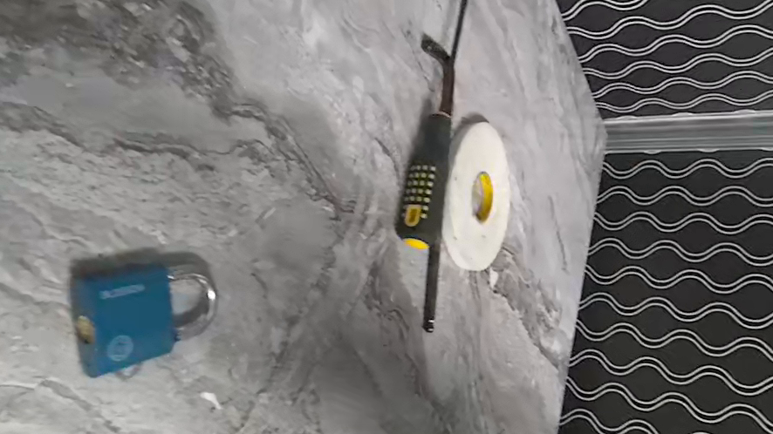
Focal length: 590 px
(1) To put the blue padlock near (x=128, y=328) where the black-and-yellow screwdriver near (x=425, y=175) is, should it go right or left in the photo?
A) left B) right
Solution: B
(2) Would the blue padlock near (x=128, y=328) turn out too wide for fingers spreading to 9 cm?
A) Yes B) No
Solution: B
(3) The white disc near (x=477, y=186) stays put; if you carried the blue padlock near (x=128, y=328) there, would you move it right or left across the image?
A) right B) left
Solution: A
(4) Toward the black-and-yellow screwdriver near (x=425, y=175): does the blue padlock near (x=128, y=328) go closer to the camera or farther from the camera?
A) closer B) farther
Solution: B
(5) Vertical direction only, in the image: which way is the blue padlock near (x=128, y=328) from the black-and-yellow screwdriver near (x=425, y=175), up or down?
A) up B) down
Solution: B
